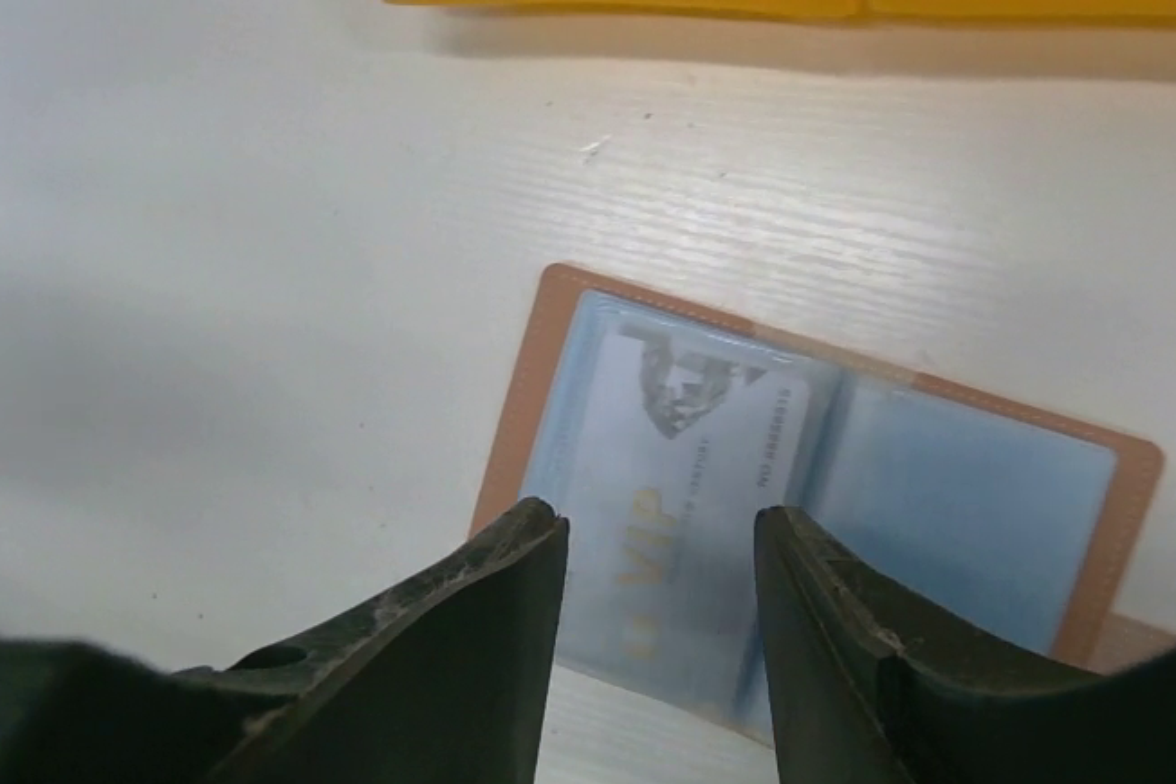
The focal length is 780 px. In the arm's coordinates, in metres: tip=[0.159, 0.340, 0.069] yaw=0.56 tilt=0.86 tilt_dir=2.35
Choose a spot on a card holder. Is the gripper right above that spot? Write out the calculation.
Card holder: pixel (689, 419)
Going straight down, the gripper lands at: (713, 490)
Error right in the picture ≈ -0.006 m
Error up in the picture ≈ 0.019 m
Picture right, in the arm's axes = (cos(yaw), sin(yaw)) = (cos(0.56), sin(0.56)) = (0.847, 0.531)
Picture up, in the arm's axes = (-sin(yaw), cos(yaw)) = (-0.531, 0.847)
Move = error right · picture right + error up · picture up = -0.006 · (0.847, 0.531) + 0.019 · (-0.531, 0.847) = (-0.015, 0.013) m
Goal = tip + move = (0.159, 0.340) + (-0.015, 0.013) = (0.144, 0.353) m
Length of the move = √((-0.015)² + 0.013²) = 0.01985 m
Lined up (within 0.02 m)? 0.01985 < 0.02, so yes
